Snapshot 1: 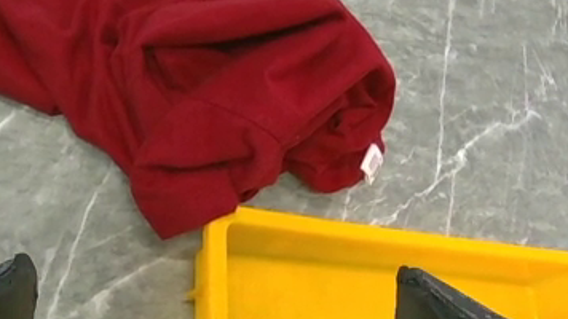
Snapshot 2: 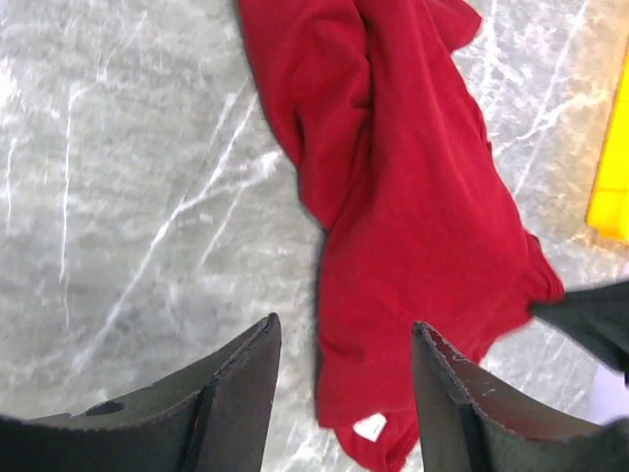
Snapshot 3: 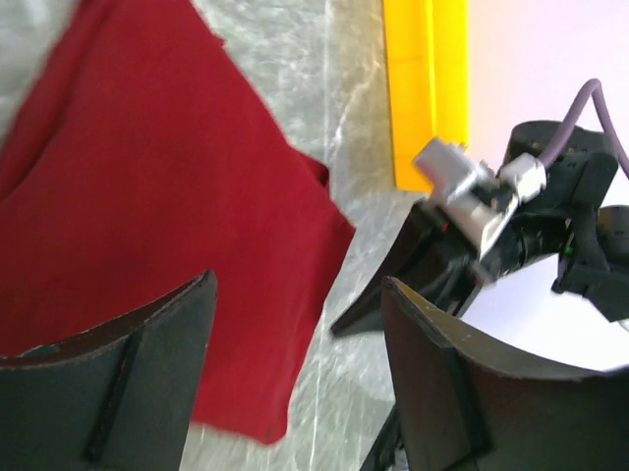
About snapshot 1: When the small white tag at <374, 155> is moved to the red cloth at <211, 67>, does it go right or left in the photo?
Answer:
left
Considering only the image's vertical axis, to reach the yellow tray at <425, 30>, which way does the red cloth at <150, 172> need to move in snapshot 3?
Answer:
up
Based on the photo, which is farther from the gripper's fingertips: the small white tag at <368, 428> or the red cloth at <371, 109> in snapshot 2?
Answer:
the small white tag
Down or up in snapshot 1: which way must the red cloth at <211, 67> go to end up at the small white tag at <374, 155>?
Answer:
down
